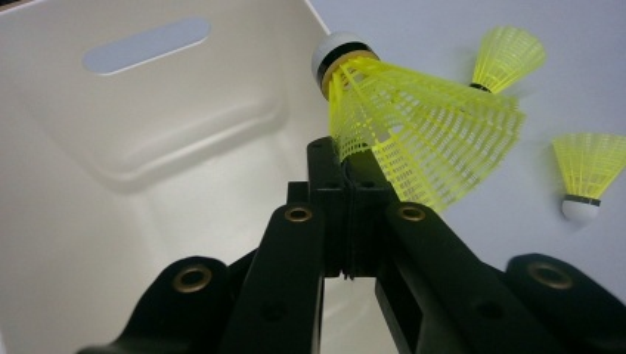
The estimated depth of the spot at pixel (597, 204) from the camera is 29.3 cm.
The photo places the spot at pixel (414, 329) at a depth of 6.8 cm.
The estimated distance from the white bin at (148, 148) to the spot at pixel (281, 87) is 13.8 cm.
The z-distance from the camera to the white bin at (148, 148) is 29.0 cm.
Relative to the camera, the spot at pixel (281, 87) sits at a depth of 32.5 cm.
